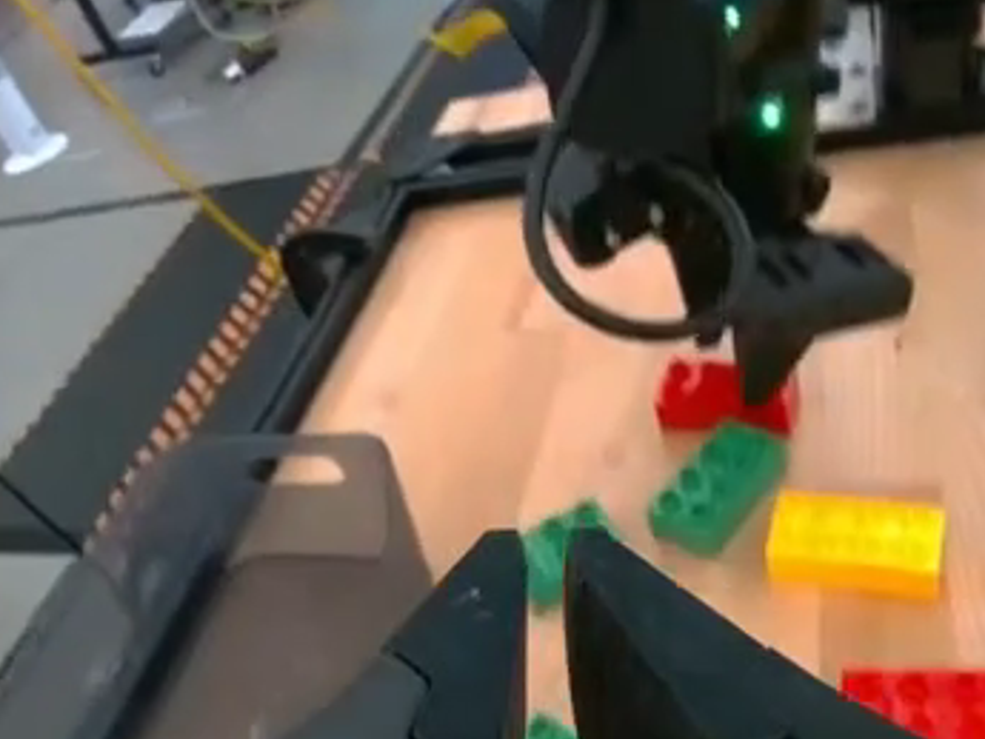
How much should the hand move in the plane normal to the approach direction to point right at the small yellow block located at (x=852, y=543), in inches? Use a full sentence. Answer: To line the gripper up with the small yellow block located at (x=852, y=543) in its own frame, it should move 5.7 in to the right and 4.4 in down.
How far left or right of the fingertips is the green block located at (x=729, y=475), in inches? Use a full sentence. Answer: The side offset from the fingertips to the green block located at (x=729, y=475) works out to 4.3 in to the right.
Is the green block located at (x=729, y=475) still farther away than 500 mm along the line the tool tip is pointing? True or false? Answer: False
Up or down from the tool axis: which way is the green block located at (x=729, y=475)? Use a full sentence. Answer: In the end effector's frame, pointing straight at the green block located at (x=729, y=475) requires the gripper to move down.
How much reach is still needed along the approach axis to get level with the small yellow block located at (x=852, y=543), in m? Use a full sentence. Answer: Moving straight along its axis, the tool tip reaches the level of the small yellow block located at (x=852, y=543) after 0.231 m.
